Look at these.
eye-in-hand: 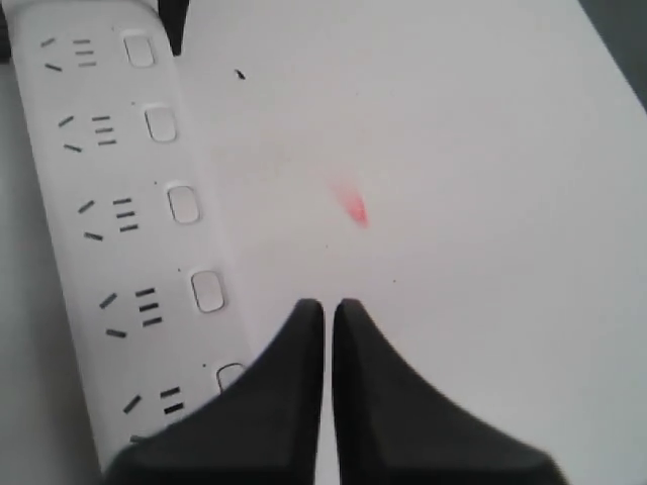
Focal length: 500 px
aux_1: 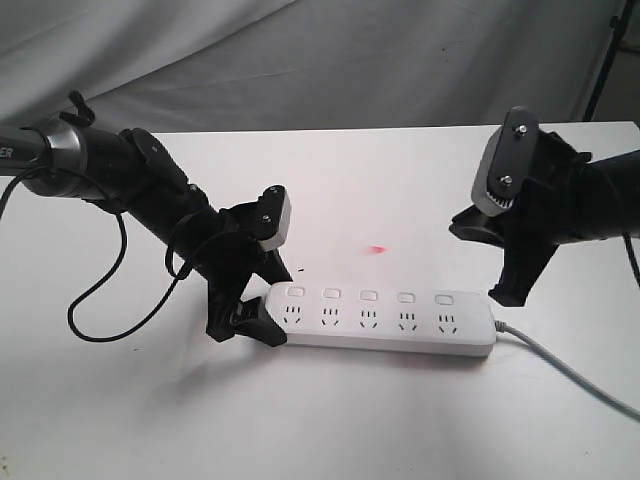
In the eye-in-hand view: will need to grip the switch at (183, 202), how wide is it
1.3 cm

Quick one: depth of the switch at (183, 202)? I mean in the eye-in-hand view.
23.0 cm

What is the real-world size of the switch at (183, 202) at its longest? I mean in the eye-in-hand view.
1.8 cm

